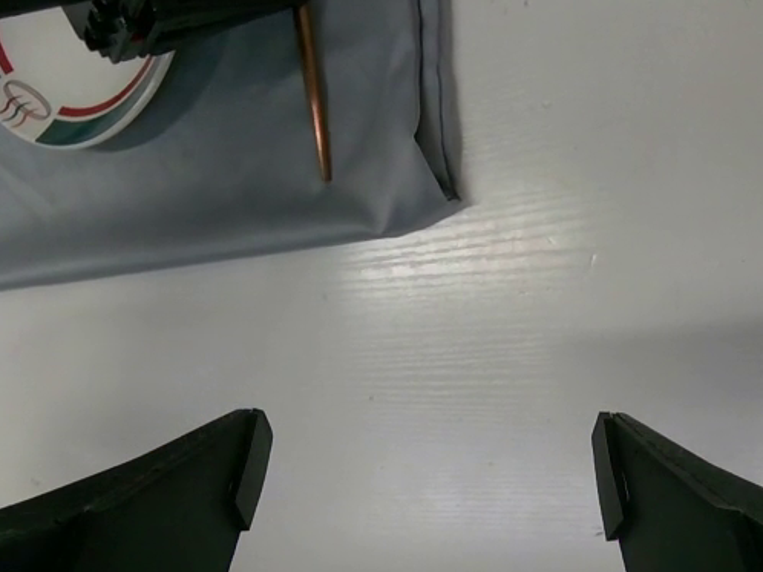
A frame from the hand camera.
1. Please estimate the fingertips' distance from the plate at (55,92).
37.4 cm
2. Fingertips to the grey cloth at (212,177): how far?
26.7 cm
